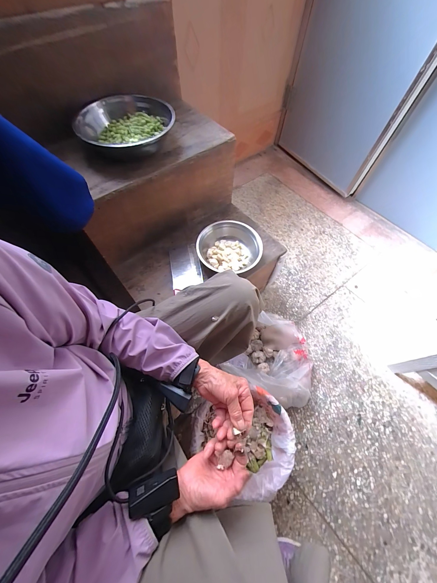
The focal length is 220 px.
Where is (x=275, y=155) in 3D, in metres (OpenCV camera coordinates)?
(0.367, -0.875, 1.421)

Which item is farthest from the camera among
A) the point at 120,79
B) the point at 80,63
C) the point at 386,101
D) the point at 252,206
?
the point at 386,101

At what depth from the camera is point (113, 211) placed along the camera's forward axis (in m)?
0.577

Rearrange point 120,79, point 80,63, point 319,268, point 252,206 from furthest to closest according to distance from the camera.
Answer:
point 252,206 → point 319,268 → point 120,79 → point 80,63

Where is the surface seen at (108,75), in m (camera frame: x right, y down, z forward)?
(-0.303, -0.594, 0.606)

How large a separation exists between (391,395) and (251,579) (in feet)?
2.548

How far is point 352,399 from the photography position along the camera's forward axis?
2.574 feet

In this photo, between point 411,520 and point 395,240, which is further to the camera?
point 395,240

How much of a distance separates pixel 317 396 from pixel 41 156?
1008mm

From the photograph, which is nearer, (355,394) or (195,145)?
(195,145)

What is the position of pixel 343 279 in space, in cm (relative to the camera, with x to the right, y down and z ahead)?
(57.5, -5.3, 101.4)

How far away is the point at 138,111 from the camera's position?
616 millimetres

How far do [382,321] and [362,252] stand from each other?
14.30 inches

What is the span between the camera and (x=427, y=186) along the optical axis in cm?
115.9

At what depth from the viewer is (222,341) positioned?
1.550 ft

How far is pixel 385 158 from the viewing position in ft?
3.529

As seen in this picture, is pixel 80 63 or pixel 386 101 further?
pixel 386 101

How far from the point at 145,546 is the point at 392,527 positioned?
2.538 ft

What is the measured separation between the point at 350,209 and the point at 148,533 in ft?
4.770

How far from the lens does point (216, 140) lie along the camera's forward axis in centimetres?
62.8

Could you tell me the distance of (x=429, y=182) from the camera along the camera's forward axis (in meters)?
1.147

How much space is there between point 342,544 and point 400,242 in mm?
1214

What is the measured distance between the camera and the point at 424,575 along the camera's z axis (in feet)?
1.945
